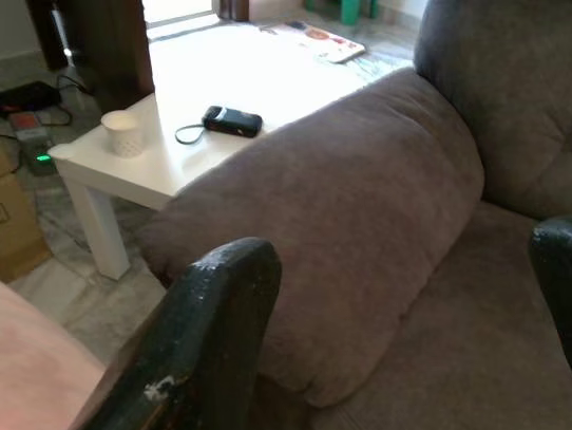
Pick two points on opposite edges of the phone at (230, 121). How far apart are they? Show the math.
Real size ≈ 12.1 cm
Opposite edges: (204, 116), (261, 127)
Size in the image = √((261 - 204)² + (127 - 116)²) = 58 px
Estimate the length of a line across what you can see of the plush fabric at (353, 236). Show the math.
Real size ≈ 25.6 cm
Opposite edges: (256, 144), (416, 295)
Size in the image = √((416 - 256)² + (295 - 144)²) = 220 px
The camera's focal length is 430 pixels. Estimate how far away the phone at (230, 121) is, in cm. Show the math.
Depth = focal length × real size / size in the image = 430 × 12.1 / 58 = 89.7 cm
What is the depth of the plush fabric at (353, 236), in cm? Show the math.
Depth = focal length × real size / size in the image = 430 × 25.6 / 220 = 50.0 cm
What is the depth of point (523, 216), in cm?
73.2
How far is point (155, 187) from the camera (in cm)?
75.8
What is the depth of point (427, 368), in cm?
47.0
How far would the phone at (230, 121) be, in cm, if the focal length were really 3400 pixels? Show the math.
Depth = focal length × real size / size in the image = 3400 × 12.1 / 58 = 709.3 cm
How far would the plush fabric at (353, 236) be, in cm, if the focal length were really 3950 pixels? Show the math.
Depth = focal length × real size / size in the image = 3950 × 25.6 / 220 = 459.6 cm
